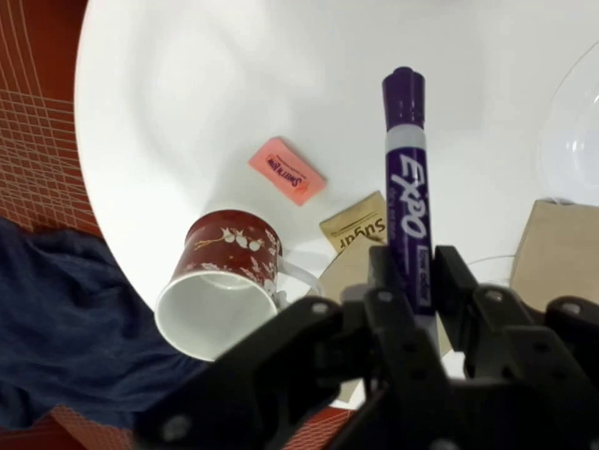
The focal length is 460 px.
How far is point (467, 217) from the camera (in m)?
0.421
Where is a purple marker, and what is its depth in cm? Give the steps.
Position in the image: (407, 182)
Endpoints: (386, 192), (428, 190)
Apparent span = √((428 − 386)² + (192 − 190)²) = 42 px
True span ≈ 1.6 cm
Distance = focal length × true span ÷ apparent span = 460 × 1.6 ÷ 42 = 17.5 cm
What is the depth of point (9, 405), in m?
0.801
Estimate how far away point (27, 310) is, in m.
0.732
